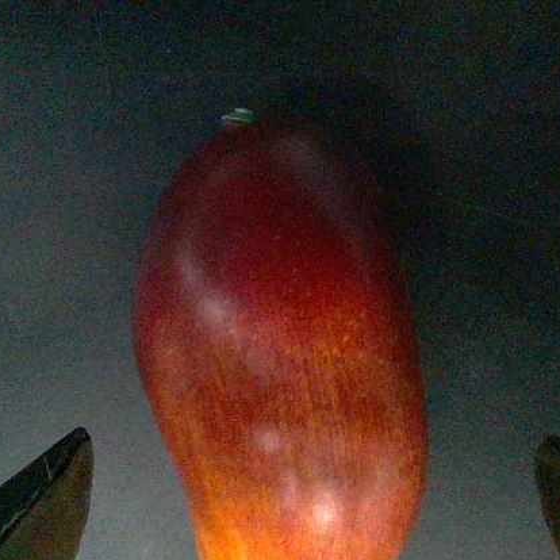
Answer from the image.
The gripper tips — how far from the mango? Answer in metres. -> 0.015 m, roughly.
